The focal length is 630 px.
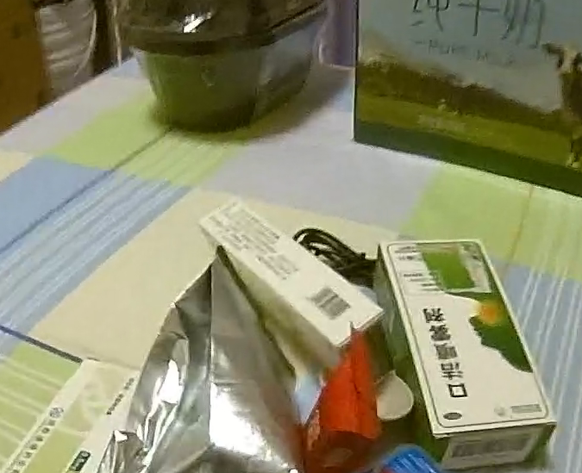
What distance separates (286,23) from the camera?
19.54 inches

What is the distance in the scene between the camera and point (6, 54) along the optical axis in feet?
3.905

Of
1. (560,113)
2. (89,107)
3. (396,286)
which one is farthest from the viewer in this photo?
(89,107)

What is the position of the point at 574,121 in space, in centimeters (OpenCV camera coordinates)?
(20.0, -8.7, 42.2)

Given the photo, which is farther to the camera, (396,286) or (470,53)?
(470,53)

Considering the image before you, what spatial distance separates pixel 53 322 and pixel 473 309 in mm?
215

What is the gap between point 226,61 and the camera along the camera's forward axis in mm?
469

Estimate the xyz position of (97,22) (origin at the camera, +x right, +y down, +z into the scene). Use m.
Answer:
(-0.458, -0.547, 1.501)

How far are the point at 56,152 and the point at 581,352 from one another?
0.408 m

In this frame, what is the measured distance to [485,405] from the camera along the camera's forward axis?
0.797 feet

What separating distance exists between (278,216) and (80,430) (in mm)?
210

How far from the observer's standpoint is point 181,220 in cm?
41.0

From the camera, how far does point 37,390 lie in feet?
0.939

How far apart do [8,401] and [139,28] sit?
0.972 ft

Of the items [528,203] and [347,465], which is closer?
[347,465]

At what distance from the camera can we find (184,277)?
0.359 m

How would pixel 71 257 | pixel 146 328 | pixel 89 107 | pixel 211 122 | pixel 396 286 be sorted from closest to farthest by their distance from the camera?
1. pixel 396 286
2. pixel 146 328
3. pixel 71 257
4. pixel 211 122
5. pixel 89 107

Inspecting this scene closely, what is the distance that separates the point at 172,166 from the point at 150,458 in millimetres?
307

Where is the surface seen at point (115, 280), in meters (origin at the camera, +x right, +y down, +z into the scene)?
(-0.099, 0.024, 0.357)

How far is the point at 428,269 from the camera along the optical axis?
11.94 inches

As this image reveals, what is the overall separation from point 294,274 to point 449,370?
0.082m

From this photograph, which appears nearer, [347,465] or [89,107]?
[347,465]

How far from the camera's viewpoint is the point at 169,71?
477 millimetres
